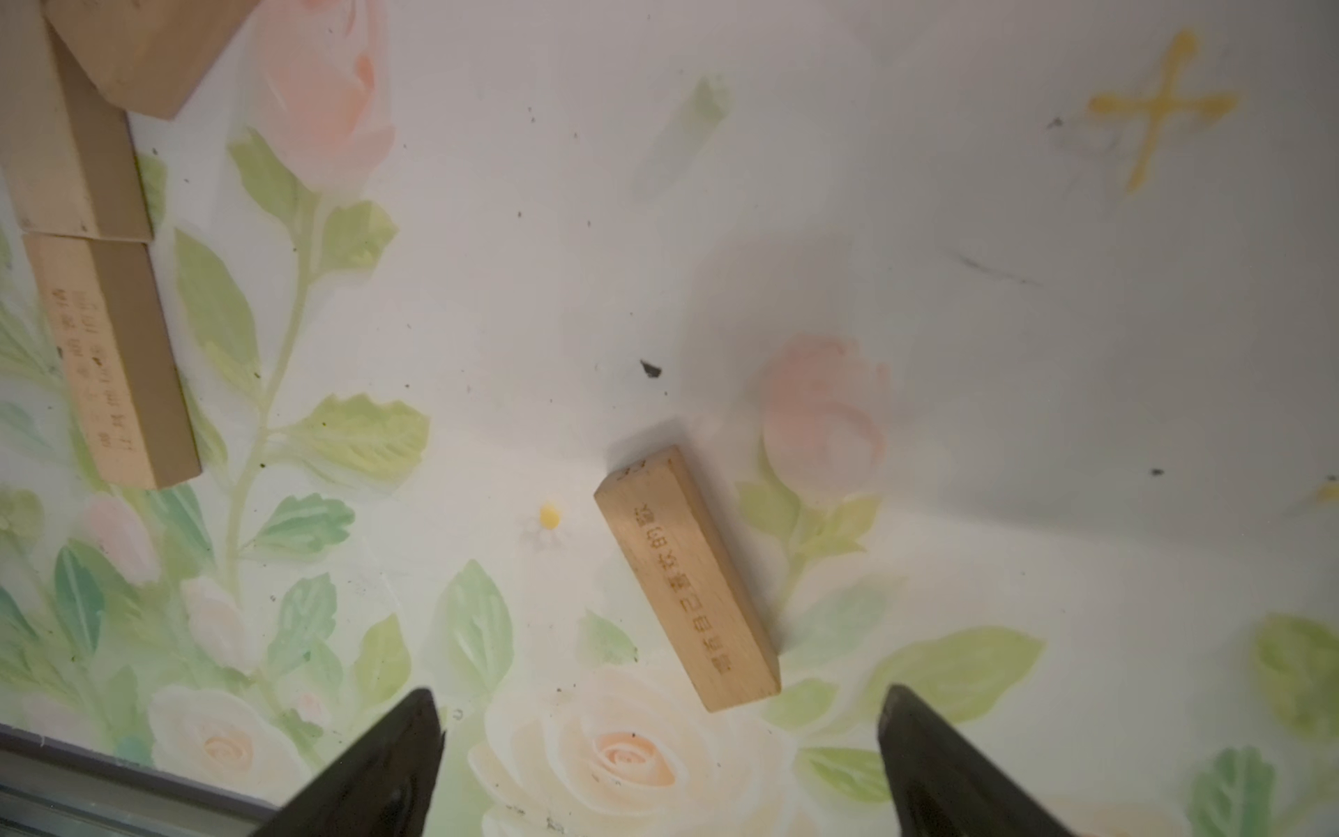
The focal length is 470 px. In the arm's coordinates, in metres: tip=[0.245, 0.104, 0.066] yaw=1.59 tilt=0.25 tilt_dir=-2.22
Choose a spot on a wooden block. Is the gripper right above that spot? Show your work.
Wooden block: at (648, 498)
Spot straight below the gripper: (692, 567)
Gap right in the picture ≈ -0.014 m
Gap up in the picture ≈ 0.020 m
Picture right, in the arm's axes = (cos(yaw), sin(yaw)) = (cos(1.59), sin(1.59)) = (-0.019, 1.000)
Picture up, in the arm's axes = (-sin(yaw), cos(yaw)) = (-1.000, -0.019)
Move = gap right * picture right + gap up * picture up = -0.014 * (-0.019, 1.000) + 0.020 * (-1.000, -0.019) = (-0.020, -0.014) m
Goal = tip + move = (0.245, 0.104) + (-0.020, -0.014) = (0.225, 0.090) m
Length of the move = sqrt((-0.020)^2 + (-0.014)^2) = 0.024 m
Lined up (within 0.02 m)? 0.024 >= 0.02, so no
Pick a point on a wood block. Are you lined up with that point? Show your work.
Wood block: at (146, 47)
Spot straight below the gripper: (692, 567)
Gap right in the picture ≈ -0.147 m
Gap up in the picture ≈ 0.131 m
Picture right, in the arm's axes = (cos(yaw), sin(yaw)) = (cos(1.59), sin(1.59)) = (-0.019, 1.000)
Picture up, in the arm's axes = (-sin(yaw), cos(yaw)) = (-1.000, -0.019)
Move = gap right * picture right + gap up * picture up = -0.147 * (-0.019, 1.000) + 0.131 * (-1.000, -0.019) = (-0.128, -0.149) m
Goal = tip + move = (0.245, 0.104) + (-0.128, -0.149) = (0.117, -0.045) m
Length of the move = sqrt((-0.128)^2 + (-0.149)^2) = 0.196 m
Lined up (within 0.02 m)? 0.196 >= 0.02, so no
